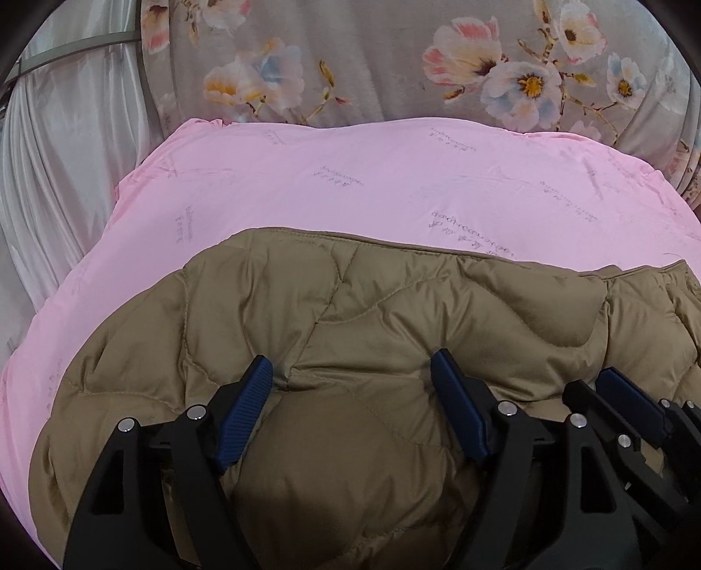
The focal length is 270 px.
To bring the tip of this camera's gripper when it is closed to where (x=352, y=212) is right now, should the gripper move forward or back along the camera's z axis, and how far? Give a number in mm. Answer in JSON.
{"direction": "forward", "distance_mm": 158}

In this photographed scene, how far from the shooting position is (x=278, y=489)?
0.07 m

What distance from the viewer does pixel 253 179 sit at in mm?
375

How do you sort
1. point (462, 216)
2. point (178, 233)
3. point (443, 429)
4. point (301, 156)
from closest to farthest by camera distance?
point (443, 429) → point (462, 216) → point (178, 233) → point (301, 156)

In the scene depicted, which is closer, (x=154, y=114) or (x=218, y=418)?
(x=218, y=418)

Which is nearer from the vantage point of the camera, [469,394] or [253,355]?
[469,394]

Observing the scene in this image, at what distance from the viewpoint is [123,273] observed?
0.850 feet

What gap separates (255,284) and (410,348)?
0.08 meters

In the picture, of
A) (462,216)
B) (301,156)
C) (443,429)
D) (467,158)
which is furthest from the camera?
(301,156)

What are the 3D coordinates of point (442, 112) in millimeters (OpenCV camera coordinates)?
(214, -395, 506)

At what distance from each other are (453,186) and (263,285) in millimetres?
291

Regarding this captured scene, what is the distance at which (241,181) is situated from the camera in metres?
0.37

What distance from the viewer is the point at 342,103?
523 millimetres

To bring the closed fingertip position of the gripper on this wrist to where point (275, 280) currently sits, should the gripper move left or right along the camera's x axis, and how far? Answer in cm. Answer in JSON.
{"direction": "left", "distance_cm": 3.6}

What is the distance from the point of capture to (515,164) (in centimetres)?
35.6

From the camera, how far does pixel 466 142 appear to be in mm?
412

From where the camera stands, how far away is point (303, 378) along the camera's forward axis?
0.11 m

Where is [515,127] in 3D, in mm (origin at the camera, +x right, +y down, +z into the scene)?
(404, -383, 487)

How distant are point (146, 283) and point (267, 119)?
1.749ft

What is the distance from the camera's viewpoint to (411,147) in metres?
0.41

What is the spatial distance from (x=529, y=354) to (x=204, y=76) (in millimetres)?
800

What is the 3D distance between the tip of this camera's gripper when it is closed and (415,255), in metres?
0.06

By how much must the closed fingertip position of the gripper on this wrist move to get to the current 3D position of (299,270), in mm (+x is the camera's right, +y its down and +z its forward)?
(-25, -42, 3)

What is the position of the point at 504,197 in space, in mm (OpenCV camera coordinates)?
(198, -111, 292)

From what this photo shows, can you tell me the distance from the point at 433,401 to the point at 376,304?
5.0 centimetres

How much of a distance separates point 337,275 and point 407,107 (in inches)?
22.27

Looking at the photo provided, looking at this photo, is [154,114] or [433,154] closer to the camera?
[433,154]
